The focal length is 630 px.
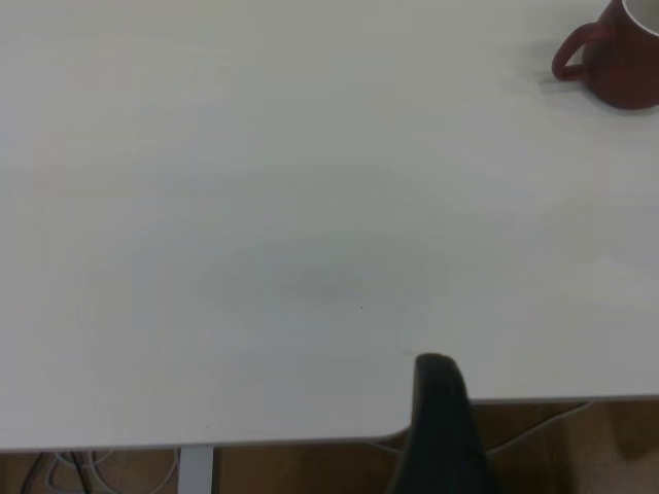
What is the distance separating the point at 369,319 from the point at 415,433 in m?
0.40

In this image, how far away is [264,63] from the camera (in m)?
0.60

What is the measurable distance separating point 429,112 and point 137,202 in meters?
0.27

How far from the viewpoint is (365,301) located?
1.636ft

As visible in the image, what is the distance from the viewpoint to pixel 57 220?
52.3 cm

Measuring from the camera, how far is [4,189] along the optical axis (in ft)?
1.75

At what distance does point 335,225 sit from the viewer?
526mm

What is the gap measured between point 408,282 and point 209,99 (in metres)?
0.25

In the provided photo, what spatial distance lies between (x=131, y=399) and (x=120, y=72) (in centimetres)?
30.6

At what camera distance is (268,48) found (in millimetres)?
604

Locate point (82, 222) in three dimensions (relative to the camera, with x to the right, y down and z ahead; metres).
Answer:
(-0.208, -0.026, 0.522)

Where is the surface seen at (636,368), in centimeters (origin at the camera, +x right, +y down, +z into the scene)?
(5.6, 2.2, 12.0)

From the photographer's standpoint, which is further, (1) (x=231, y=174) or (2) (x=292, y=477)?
(2) (x=292, y=477)

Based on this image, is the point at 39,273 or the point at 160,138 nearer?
the point at 39,273

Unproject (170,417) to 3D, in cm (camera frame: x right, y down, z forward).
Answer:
(-12.0, 11.8, 45.8)

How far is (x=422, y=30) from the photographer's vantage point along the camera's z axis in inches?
24.35

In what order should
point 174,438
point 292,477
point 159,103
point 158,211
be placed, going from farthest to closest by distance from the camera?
point 292,477 > point 159,103 > point 158,211 > point 174,438

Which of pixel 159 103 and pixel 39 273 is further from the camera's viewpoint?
pixel 159 103

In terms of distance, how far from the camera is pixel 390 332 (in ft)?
1.60

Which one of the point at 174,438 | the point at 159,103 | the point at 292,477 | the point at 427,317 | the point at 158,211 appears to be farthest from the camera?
the point at 292,477

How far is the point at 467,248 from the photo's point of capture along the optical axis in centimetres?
52.0

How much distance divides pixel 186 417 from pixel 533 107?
1.323 feet

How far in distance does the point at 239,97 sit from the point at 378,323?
0.25m
